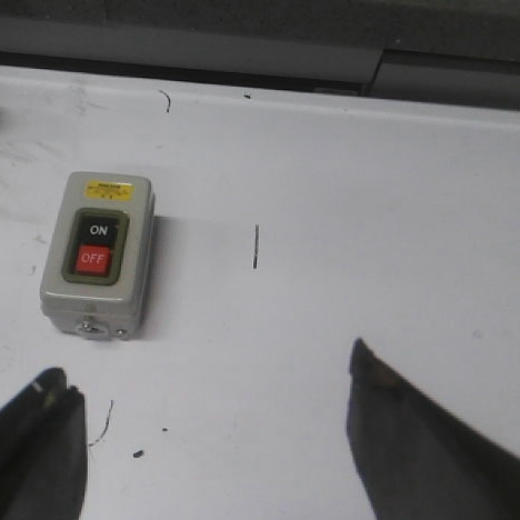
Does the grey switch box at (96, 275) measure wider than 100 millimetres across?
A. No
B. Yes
A
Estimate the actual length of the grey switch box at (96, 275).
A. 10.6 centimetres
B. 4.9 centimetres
A
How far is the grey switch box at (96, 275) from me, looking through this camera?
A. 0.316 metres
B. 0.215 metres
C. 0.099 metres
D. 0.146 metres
A
